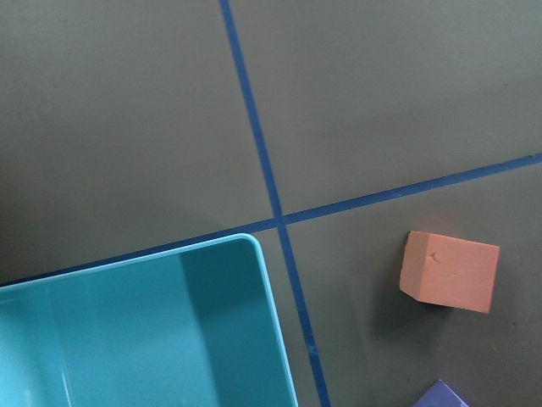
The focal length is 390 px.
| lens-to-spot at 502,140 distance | 404 mm. |
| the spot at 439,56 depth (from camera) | 407 mm. |
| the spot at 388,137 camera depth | 405 mm. |
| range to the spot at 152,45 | 410 mm. |
